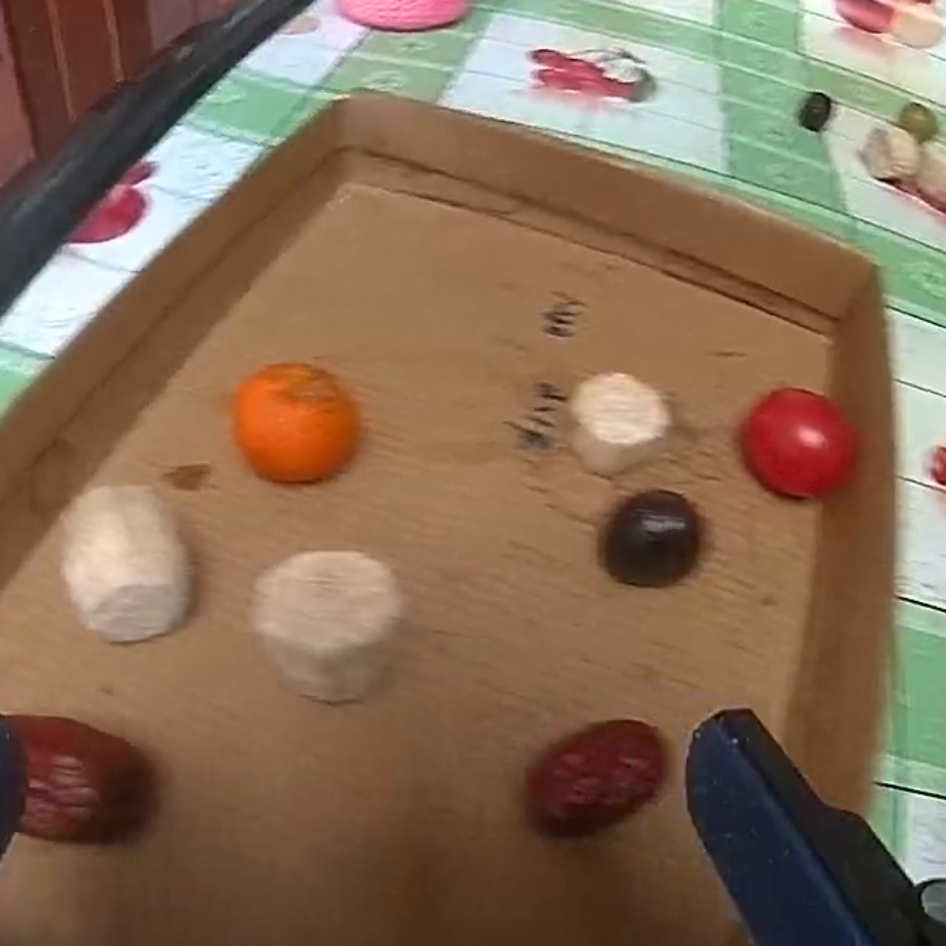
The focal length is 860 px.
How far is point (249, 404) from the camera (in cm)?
21.4
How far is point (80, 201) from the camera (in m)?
0.308
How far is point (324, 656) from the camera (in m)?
0.174
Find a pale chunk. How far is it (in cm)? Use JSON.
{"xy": [327, 626], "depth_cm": 17.6}
